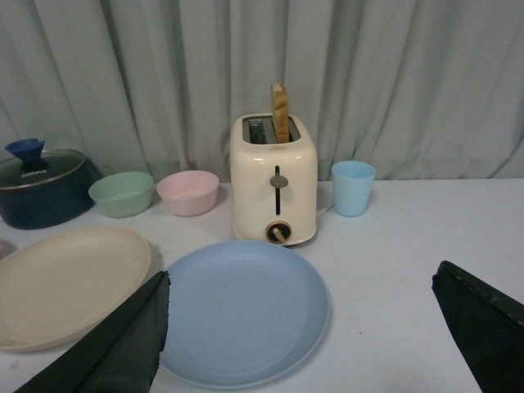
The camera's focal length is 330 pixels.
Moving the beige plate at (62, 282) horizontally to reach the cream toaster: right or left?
right
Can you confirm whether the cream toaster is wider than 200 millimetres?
nope
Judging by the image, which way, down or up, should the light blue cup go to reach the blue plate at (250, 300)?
down
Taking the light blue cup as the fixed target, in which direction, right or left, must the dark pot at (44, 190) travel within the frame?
right
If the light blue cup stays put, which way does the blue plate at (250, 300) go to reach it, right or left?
right
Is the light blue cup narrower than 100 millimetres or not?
yep
